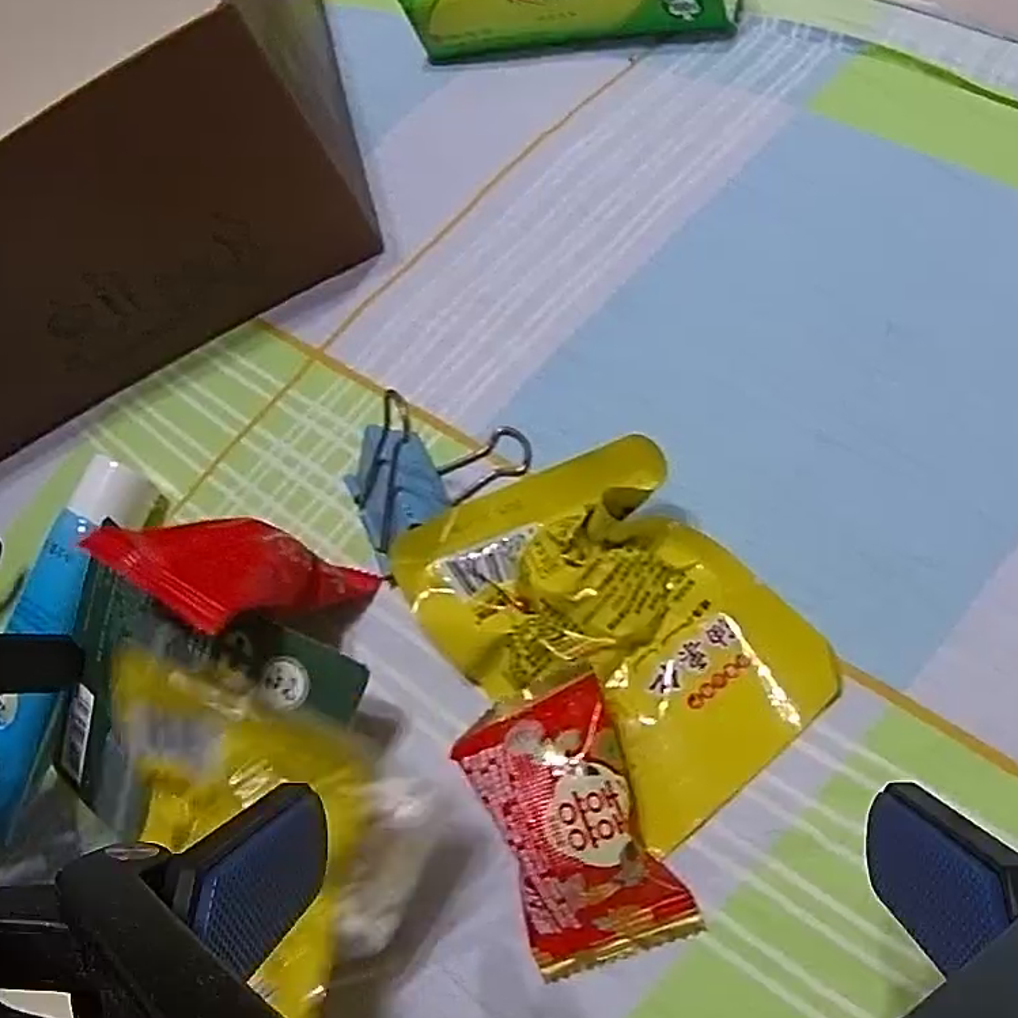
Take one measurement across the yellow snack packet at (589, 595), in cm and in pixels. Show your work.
Real size ≈ 10.0 cm
Endpoints: (495, 486), (748, 779)
Size in the image = √((748 − 495)² + (779 − 486)²) = 387 px
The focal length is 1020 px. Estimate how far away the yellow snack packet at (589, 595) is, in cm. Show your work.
Depth = focal length × real size ÷ size in the image = 1020 × 10.0 ÷ 387 = 26.4 cm
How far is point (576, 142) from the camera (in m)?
0.349
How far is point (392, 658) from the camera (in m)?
0.278
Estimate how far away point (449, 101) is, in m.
0.383
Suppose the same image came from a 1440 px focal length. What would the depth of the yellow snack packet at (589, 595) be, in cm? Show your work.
Depth = focal length × real size ÷ size in the image = 1440 × 10.0 ÷ 387 = 37.2 cm
